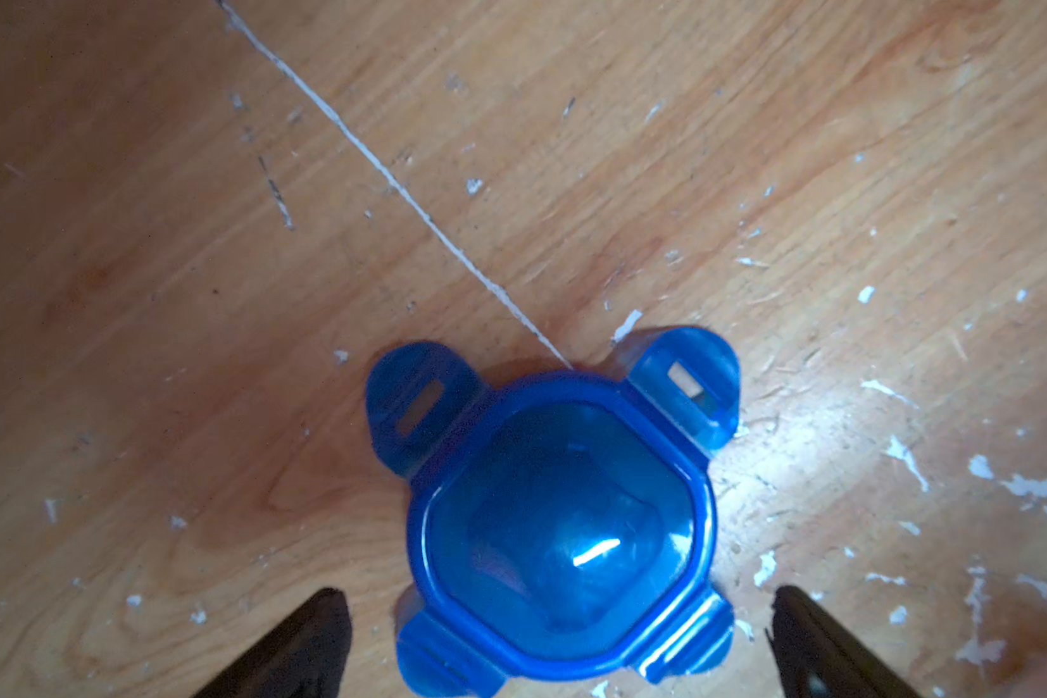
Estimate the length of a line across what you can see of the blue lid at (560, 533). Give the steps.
Real size ≈ 8.4 cm
Edges: (551, 373), (569, 679)
Size in the image = √((569 − 551)² + (679 − 373)²) = 307 px
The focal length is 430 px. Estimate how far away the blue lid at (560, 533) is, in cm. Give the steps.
Depth = focal length × real size / size in the image = 430 × 8.4 / 307 = 11.8 cm
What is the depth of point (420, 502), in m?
0.12
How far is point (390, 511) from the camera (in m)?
0.12
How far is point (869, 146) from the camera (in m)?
0.11
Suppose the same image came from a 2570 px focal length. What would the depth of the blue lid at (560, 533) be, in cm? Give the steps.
Depth = focal length × real size / size in the image = 2570 × 8.4 / 307 = 70.3 cm
